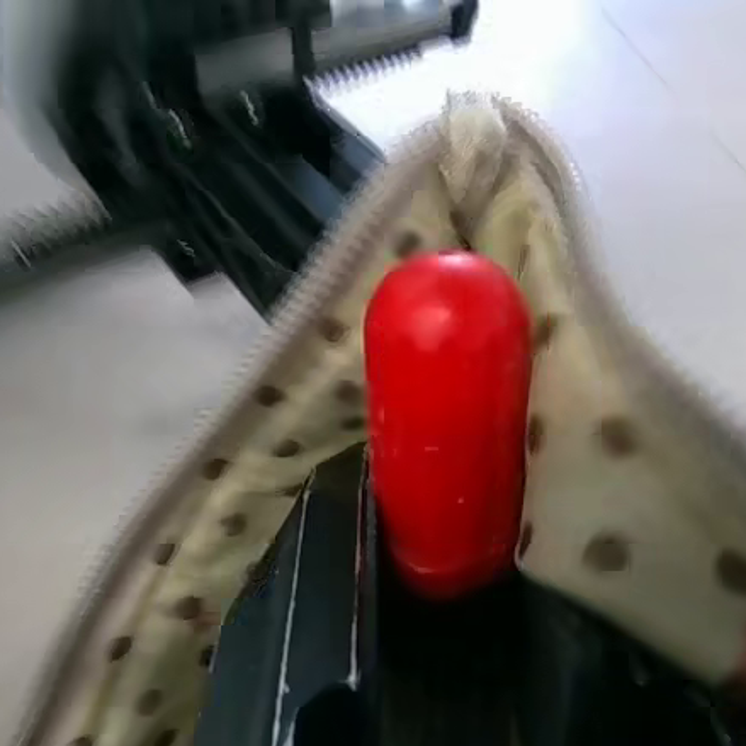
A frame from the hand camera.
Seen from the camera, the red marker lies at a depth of 6 centimeters.
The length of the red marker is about 4 centimeters.
